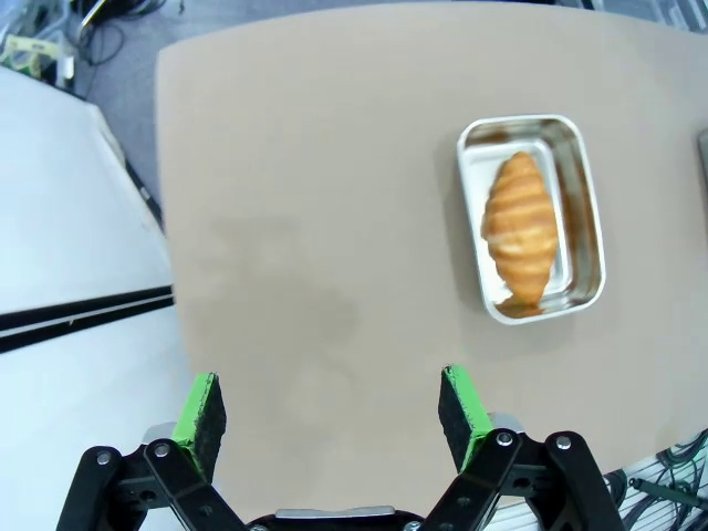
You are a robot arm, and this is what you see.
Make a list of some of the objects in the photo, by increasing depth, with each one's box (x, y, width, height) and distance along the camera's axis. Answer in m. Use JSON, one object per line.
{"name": "brown croissant", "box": [481, 152, 78, 152], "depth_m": 0.348}
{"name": "silver metal tray", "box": [458, 115, 147, 209], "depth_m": 0.360}

